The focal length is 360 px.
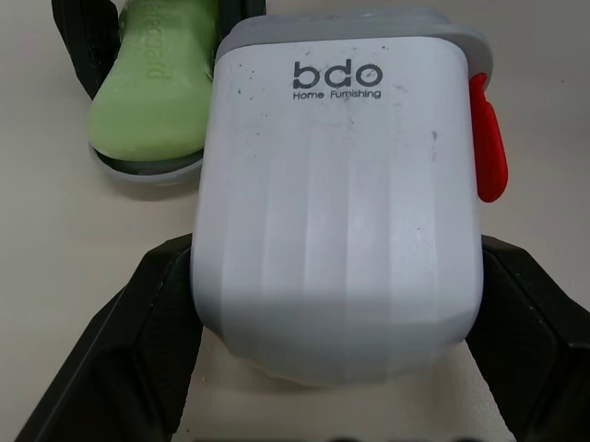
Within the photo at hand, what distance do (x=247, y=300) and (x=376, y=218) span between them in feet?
0.09

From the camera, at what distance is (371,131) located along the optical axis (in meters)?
0.07

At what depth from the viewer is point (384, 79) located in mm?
77

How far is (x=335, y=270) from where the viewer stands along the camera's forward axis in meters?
0.07

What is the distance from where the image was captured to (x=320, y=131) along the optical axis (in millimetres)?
75

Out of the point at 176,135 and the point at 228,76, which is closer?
the point at 228,76

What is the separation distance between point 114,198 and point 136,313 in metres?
0.09

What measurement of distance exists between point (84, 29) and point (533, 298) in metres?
0.17

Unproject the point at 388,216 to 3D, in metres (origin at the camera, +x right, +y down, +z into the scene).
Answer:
(0.017, -0.001, 0.068)

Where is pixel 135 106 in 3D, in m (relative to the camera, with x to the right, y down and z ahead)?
(-0.058, -0.041, 0.129)

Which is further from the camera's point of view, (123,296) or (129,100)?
(129,100)

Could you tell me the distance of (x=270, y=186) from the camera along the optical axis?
7.2 centimetres

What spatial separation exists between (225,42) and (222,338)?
2.72 inches

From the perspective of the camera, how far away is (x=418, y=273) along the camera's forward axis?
0.212ft

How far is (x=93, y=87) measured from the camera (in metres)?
0.15

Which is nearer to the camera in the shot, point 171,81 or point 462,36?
point 462,36

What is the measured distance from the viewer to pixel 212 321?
71 mm

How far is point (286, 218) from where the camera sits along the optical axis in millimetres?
69

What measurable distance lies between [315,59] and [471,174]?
0.137 feet

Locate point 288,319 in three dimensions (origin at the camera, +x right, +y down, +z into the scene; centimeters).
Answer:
(-0.2, 1.8, 6.6)

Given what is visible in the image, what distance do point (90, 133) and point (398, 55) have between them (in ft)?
0.36
